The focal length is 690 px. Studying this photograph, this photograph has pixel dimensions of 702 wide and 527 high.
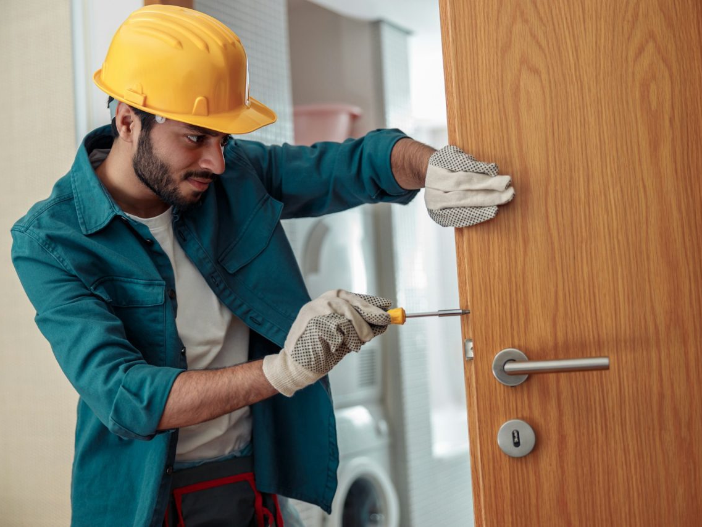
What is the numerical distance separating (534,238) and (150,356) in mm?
704

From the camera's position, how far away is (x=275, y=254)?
1375mm

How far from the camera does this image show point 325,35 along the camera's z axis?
321cm

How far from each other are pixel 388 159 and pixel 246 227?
312 millimetres

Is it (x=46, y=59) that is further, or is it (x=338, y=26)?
(x=338, y=26)

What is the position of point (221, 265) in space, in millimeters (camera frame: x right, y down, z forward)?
(-252, 4, 1347)

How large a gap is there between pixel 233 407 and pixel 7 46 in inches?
47.6

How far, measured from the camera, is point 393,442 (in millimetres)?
3011

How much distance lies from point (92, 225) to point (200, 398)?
1.26ft

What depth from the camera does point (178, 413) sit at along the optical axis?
1.09m

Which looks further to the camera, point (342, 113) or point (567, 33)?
point (342, 113)

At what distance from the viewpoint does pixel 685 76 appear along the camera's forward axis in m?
1.05

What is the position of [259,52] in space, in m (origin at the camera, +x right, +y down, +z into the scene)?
(-0.29, -0.67, 2.21)

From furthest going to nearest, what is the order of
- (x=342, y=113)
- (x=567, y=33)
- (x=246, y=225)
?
(x=342, y=113)
(x=246, y=225)
(x=567, y=33)

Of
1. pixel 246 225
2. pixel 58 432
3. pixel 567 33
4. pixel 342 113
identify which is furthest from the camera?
pixel 342 113

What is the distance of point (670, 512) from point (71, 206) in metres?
1.12

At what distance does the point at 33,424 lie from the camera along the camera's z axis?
1701mm

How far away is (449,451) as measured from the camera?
3.43m

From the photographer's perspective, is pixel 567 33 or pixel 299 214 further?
pixel 299 214

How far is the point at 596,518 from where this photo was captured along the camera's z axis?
101cm

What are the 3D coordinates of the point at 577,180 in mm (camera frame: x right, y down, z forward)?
(344, -127, 1042)

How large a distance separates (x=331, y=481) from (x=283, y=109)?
134cm

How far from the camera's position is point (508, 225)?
3.41 feet
